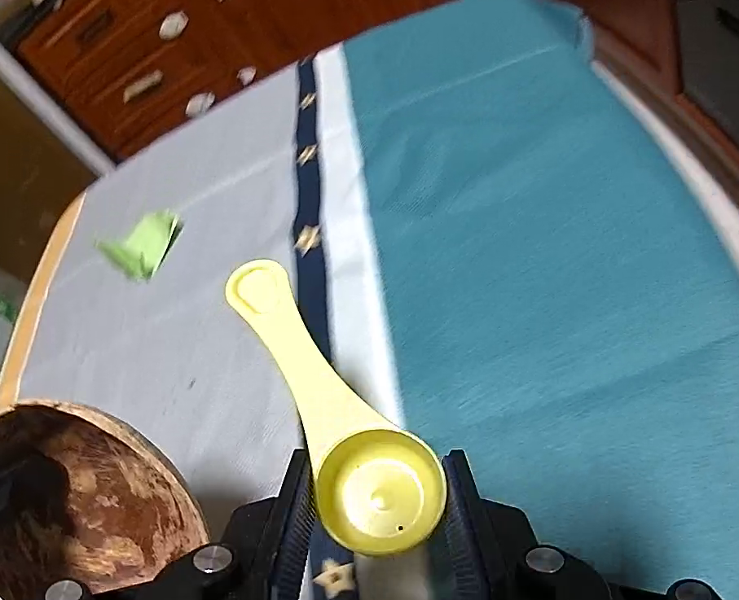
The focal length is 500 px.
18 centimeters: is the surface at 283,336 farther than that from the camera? No.
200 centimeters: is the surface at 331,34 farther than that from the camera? No.
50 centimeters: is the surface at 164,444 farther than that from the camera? No.
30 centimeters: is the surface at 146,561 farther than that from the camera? No.
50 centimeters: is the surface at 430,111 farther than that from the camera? No.
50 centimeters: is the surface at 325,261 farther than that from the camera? No.
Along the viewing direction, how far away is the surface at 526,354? Close to 19.0 centimeters.
